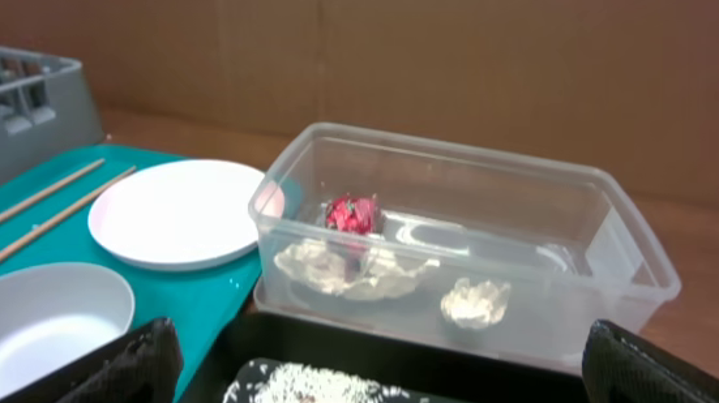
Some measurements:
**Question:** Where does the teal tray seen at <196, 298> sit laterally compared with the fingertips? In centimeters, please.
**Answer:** Left by 15.9cm

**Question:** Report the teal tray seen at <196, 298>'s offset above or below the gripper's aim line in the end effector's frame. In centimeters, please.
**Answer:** Down by 16.7cm

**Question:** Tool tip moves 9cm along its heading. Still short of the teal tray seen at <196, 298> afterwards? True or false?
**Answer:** True

